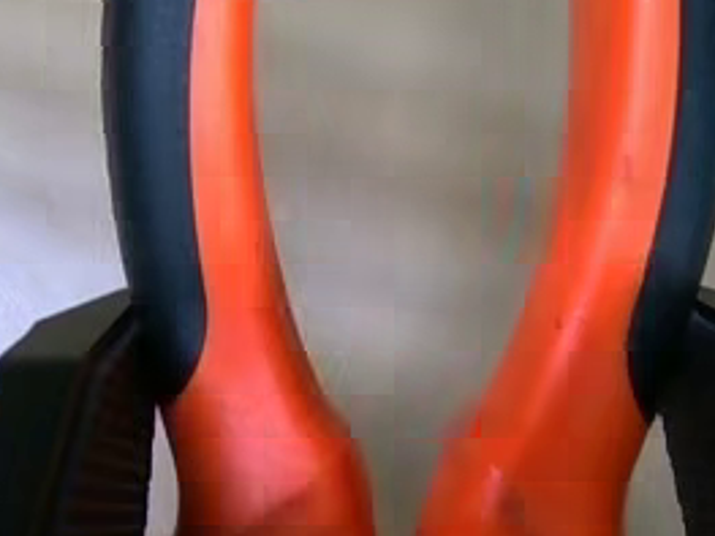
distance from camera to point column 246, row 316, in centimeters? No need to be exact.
8 cm
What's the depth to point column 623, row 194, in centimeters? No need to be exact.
8 cm
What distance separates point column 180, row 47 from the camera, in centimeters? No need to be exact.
8 cm
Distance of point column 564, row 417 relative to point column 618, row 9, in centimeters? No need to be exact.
3 cm
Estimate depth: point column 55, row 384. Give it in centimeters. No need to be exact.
8 cm
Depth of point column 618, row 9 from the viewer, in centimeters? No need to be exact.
8 cm
